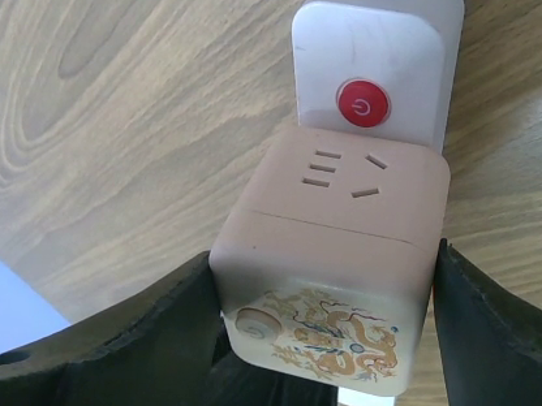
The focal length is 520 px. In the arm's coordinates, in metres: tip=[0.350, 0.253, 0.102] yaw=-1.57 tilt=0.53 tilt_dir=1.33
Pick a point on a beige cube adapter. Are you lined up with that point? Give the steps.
Beige cube adapter: pixel (325, 250)
Spot straight below the gripper: (328, 261)
Gap right in the picture ≈ 0.006 m
Gap up in the picture ≈ 0.018 m
Picture right, in the arm's axes = (cos(yaw), sin(yaw)) = (cos(-1.57), sin(-1.57)) = (0.001, -1.000)
Picture up, in the arm's axes = (-sin(yaw), cos(yaw)) = (1.000, 0.001)
Move = gap right · picture right + gap up · picture up = 0.006 · (0.001, -1.000) + 0.018 · (1.000, 0.001) = (0.018, -0.006) m
New position = tip + move = (0.350, 0.253) + (0.018, -0.006) = (0.368, 0.247) m
Distance to move = √(0.018² + (-0.006)²) = 0.019 m
Lined up (within 0.02 m)? 0.019 < 0.02, so yes
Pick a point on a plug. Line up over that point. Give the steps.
Plug: pixel (374, 55)
Spot straight below the gripper: (328, 261)
Gap right in the picture ≈ -0.007 m (as if seen from straight overhead; perspective puts the point's pixel right of the landing spot)
Gap up in the picture ≈ 0.045 m
Picture right, in the arm's axes = (cos(yaw), sin(yaw)) = (cos(-1.57), sin(-1.57)) = (0.001, -1.000)
Picture up, in the arm's axes = (-sin(yaw), cos(yaw)) = (1.000, 0.001)
Move = gap right · picture right + gap up · picture up = -0.007 · (0.001, -1.000) + 0.045 · (1.000, 0.001) = (0.045, 0.007) m
New position = tip + move = (0.350, 0.253) + (0.045, 0.007) = (0.395, 0.260) m
Distance to move = √(0.045² + 0.007²) = 0.046 m
Already lined up (within 0.02 m)? 0.046 ≥ 0.02, so no
